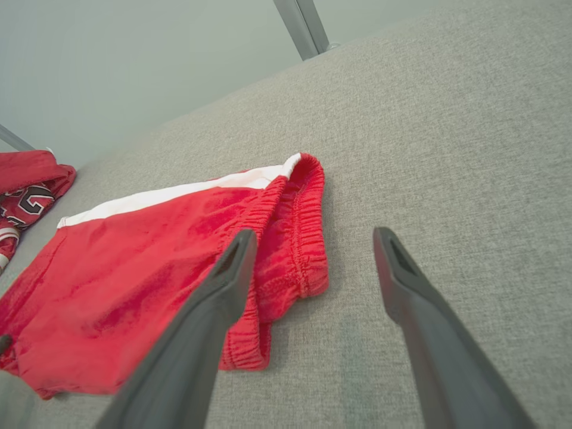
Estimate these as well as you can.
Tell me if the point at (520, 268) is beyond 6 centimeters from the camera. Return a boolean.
True
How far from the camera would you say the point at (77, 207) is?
Around 39.5 centimeters.
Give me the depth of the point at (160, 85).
72.3 centimeters, roughly.
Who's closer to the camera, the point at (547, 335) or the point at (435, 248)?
Pretty sure it's the point at (547, 335).
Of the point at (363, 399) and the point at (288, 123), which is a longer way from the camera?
It would be the point at (288, 123).
